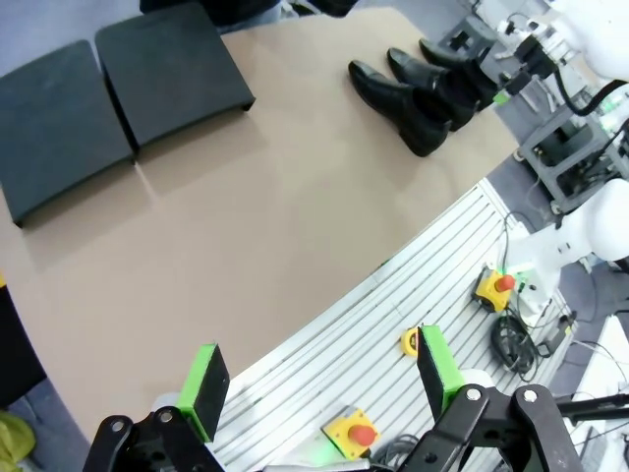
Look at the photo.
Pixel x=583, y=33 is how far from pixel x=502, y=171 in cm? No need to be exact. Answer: about 195 cm
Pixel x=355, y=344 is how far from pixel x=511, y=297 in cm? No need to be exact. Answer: about 47 cm
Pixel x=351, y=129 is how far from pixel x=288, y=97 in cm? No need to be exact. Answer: about 14 cm
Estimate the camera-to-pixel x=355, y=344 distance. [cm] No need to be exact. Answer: about 69 cm
